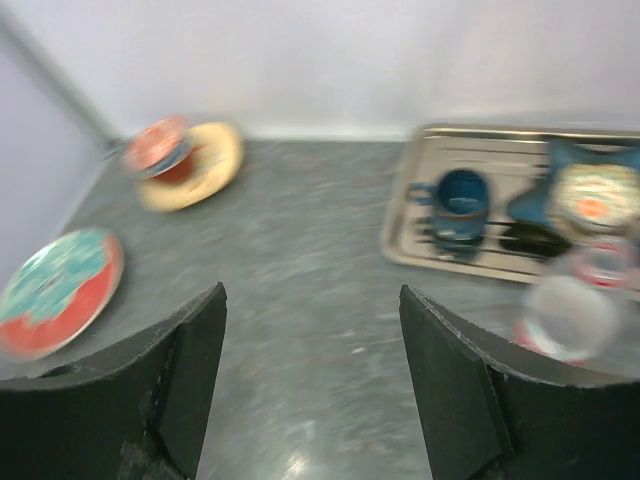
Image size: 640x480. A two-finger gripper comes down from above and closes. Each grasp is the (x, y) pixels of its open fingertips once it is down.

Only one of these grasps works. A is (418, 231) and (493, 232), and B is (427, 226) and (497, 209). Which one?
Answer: B

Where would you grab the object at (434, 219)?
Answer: [[420, 207], [493, 209]]

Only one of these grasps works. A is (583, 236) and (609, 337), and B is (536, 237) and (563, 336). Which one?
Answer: A

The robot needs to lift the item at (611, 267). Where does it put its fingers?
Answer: [[554, 235], [634, 341]]

